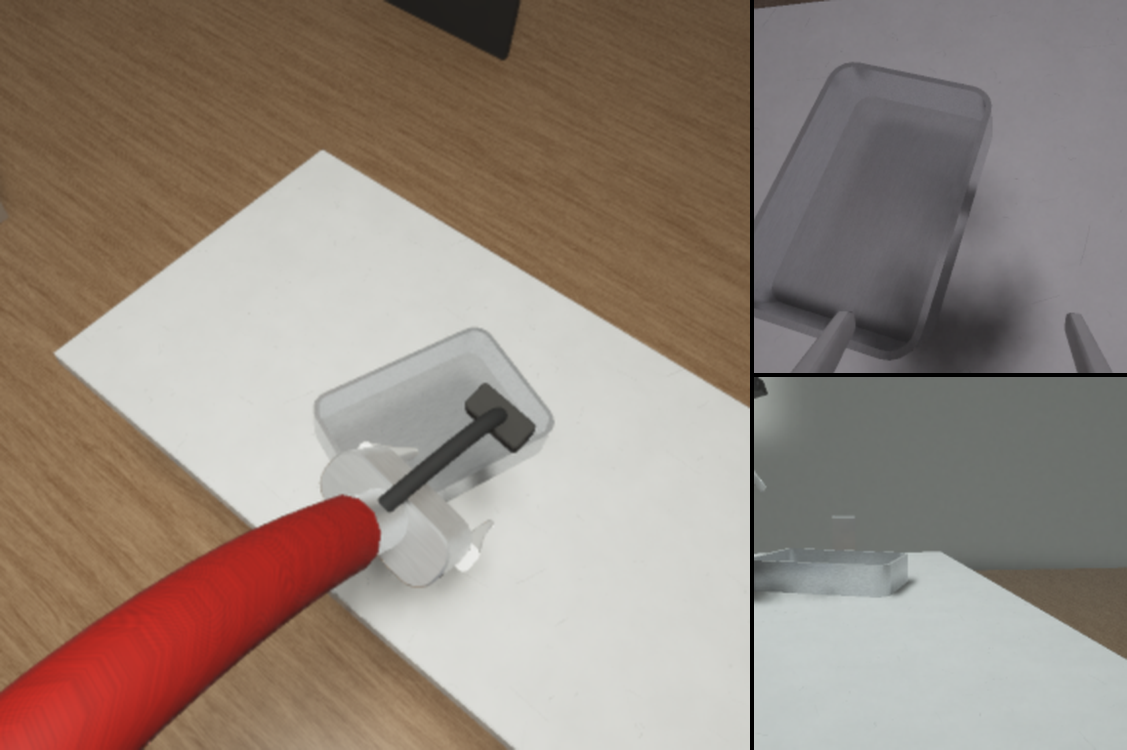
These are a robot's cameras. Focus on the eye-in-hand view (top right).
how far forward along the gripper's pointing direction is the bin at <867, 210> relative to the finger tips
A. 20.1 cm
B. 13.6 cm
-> A
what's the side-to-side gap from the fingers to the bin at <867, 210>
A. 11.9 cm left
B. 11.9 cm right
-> A
